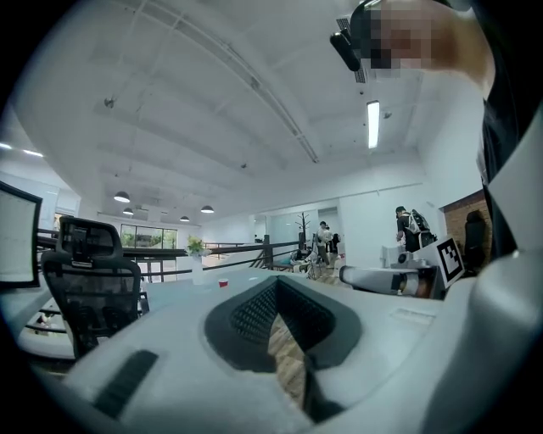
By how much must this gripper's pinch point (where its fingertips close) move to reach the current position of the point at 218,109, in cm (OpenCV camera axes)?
(-118.2, -225.1, 198.0)

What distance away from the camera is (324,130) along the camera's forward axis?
265.2 cm

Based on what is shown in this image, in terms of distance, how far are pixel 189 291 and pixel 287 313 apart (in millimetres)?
1019

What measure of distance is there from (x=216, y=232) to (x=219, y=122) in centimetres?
480.1

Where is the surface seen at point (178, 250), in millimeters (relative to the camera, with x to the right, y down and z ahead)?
(-983, 361, 1105)

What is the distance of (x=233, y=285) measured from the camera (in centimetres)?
95.4

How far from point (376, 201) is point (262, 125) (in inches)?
137.08

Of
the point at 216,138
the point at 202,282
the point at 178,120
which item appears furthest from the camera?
the point at 216,138

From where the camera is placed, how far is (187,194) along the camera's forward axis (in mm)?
5241

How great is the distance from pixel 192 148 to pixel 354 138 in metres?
4.46

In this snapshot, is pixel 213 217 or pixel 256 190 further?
pixel 213 217

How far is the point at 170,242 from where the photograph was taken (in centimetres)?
528.5

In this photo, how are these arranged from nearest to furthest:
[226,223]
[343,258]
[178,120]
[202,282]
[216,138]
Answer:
[202,282] → [178,120] → [216,138] → [343,258] → [226,223]

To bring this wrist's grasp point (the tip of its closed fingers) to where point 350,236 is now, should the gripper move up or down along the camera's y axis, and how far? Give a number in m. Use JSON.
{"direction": "down", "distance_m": 0.518}

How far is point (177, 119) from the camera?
2068 millimetres

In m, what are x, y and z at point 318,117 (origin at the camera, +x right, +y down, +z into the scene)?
(0.937, -2.115, 2.292)

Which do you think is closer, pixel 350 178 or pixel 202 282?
pixel 202 282

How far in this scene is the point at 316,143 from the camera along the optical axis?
307.4cm

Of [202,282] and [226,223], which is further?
[226,223]

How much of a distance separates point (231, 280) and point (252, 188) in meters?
4.36

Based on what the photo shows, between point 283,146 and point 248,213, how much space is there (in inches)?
110.84

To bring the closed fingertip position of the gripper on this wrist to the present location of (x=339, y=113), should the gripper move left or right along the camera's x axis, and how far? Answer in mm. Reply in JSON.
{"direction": "right", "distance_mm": 1342}

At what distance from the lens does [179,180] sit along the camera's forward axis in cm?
430.1

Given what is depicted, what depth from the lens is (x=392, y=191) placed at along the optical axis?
8.807ft

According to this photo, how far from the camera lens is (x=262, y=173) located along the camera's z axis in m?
4.87

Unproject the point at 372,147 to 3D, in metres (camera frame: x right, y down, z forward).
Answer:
(2.107, -1.487, 2.201)

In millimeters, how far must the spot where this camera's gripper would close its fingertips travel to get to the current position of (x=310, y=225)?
5315
